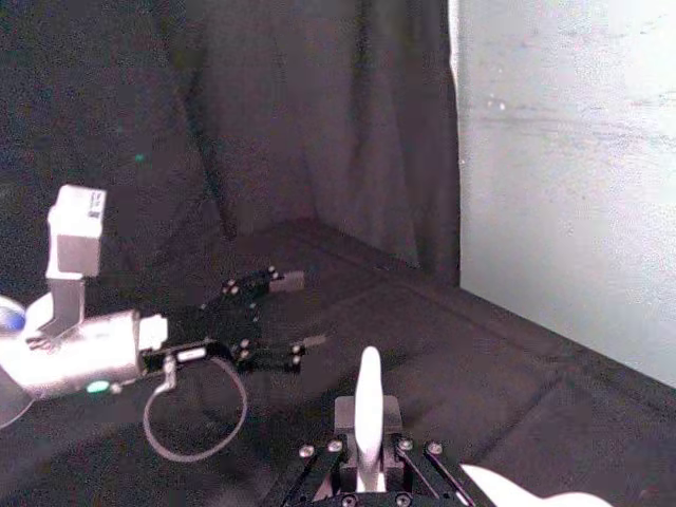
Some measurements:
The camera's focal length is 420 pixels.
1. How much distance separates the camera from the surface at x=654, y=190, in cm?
59.9 centimetres
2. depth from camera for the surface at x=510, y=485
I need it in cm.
26.4 centimetres
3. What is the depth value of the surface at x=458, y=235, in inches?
36.2 inches
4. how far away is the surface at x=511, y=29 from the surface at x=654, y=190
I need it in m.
0.340 metres
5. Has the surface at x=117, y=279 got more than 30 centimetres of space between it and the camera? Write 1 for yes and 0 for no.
1
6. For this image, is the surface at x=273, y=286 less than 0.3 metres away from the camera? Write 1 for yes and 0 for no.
0
